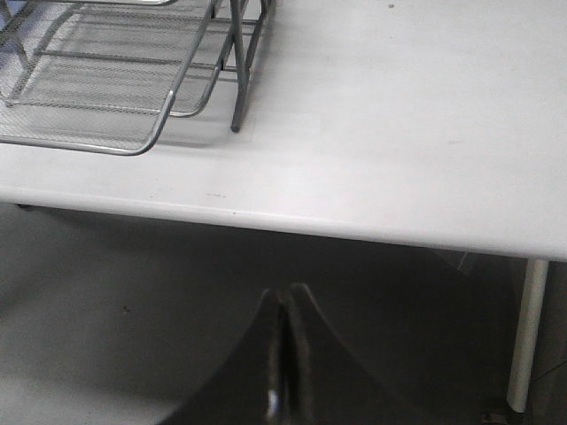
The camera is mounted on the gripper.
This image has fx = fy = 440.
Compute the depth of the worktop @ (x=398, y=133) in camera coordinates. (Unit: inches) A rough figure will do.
19 inches

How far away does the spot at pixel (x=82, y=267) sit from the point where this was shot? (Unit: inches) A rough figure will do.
50 inches

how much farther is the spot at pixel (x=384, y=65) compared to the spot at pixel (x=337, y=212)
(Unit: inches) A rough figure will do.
5 inches

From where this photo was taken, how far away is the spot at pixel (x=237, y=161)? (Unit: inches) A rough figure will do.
19 inches

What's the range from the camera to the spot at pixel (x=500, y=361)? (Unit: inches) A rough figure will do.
41 inches

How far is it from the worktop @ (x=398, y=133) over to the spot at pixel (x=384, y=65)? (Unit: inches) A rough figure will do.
5 inches

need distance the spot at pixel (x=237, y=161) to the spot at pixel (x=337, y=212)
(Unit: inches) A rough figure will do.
5 inches

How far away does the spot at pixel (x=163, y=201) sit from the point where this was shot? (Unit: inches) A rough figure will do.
18 inches

